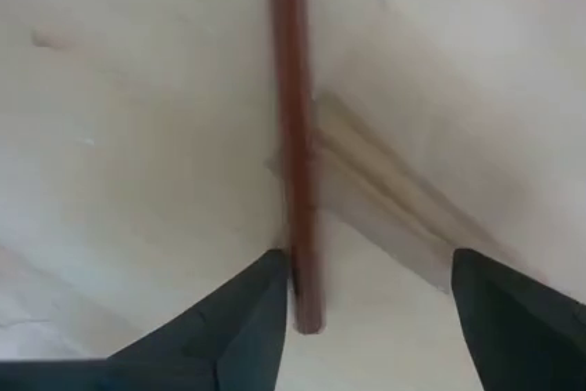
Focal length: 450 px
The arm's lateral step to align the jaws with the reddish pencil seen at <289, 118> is 18 millimeters left.
